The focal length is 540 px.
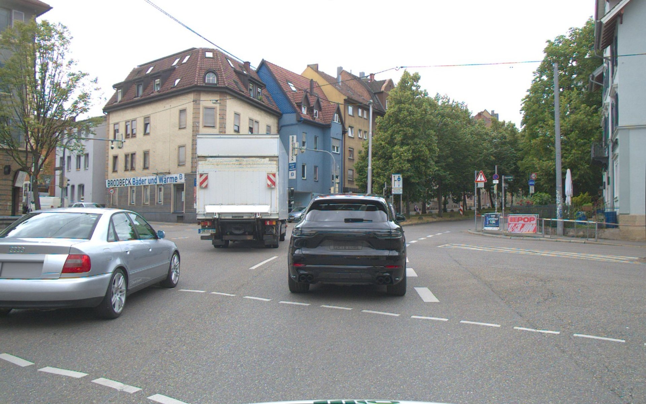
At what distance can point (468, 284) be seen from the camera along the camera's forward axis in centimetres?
1038

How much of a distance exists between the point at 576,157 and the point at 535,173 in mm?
5716

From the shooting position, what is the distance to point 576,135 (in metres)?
45.6

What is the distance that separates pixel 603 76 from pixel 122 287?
4120 centimetres

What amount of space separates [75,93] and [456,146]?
39.4 metres

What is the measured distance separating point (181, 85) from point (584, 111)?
117 feet

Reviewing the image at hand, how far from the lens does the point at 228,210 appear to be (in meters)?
16.4

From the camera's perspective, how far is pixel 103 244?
6.77 metres

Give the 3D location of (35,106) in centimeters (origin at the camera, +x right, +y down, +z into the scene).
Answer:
(-1572, -474, 2919)

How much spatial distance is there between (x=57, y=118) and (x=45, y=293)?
87.5ft

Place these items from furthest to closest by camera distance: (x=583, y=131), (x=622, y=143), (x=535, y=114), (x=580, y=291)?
(x=535, y=114) → (x=583, y=131) → (x=622, y=143) → (x=580, y=291)

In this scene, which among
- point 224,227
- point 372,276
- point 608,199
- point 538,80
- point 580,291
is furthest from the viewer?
point 538,80

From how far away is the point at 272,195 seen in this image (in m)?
16.5

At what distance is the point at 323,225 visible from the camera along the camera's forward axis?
27.1 ft

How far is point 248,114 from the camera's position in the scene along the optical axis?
174 ft

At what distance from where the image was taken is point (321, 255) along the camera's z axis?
26.9 feet

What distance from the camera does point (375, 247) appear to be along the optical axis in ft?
26.5

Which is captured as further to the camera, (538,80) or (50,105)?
(538,80)

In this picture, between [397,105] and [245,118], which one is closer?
[397,105]

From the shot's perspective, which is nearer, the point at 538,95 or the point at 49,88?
the point at 49,88

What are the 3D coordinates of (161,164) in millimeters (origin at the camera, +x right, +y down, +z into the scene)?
(-15693, -3082, 51211)

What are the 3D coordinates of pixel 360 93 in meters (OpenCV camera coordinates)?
(4.50, -14.18, 76.76)

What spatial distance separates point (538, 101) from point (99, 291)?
51883 mm
